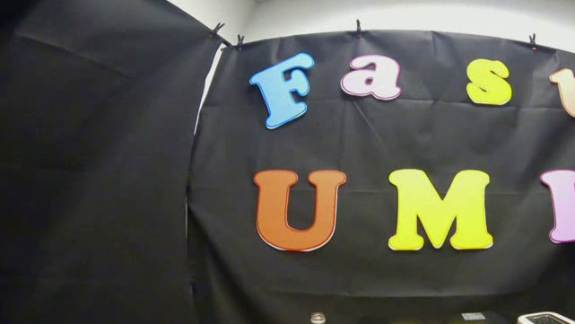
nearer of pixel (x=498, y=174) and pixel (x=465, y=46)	Pixel (x=498, y=174)
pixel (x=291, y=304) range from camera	79.8 cm
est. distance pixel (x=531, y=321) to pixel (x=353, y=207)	62.0 cm
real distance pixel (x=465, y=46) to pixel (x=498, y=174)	65.4 cm
